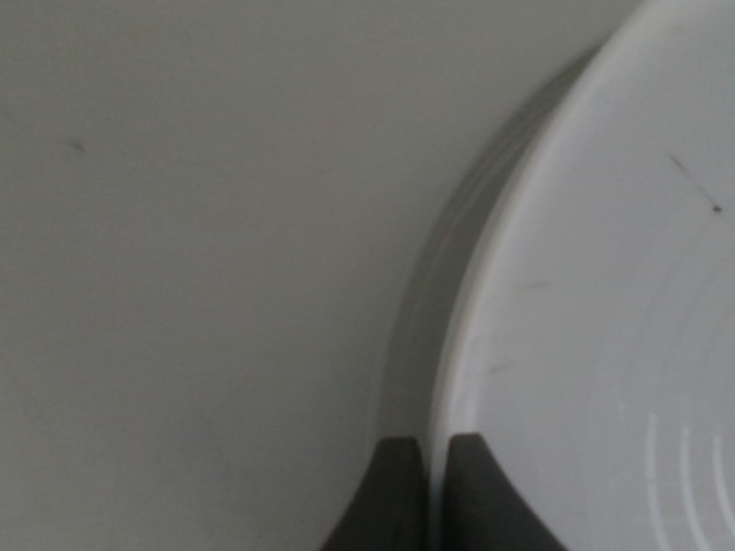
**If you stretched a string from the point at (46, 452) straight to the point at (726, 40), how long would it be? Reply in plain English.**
The estimated distance from the point at (726, 40) to the point at (46, 452) is 14.0 cm.

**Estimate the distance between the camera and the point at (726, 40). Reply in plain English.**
Judging by eye, the point at (726, 40) is 12.8 cm from the camera.

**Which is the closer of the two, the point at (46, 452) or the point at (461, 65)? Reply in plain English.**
Of the point at (46, 452) and the point at (461, 65), nearest the camera position is the point at (46, 452).

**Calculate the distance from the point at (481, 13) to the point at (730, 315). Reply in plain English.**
The distance from the point at (481, 13) to the point at (730, 315) is 9.2 cm.

